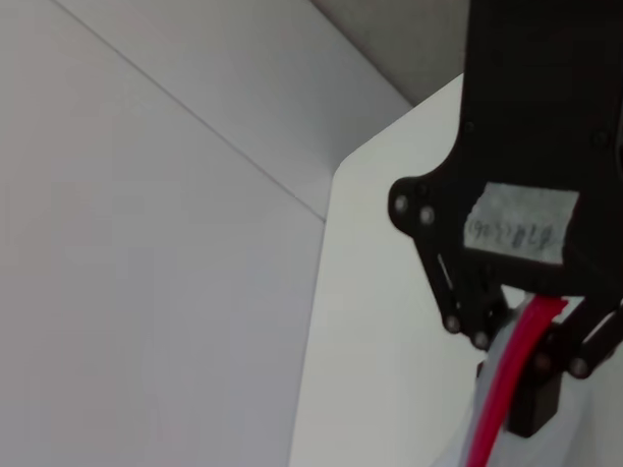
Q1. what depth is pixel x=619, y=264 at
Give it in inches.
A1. approximately 5.2 inches

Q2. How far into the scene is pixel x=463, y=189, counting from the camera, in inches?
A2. approximately 5.9 inches

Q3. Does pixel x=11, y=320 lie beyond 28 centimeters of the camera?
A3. yep

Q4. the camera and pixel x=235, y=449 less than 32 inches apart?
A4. yep

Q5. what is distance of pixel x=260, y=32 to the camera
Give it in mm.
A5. approximately 705 millimeters

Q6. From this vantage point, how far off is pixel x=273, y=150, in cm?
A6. approximately 64.1 centimeters

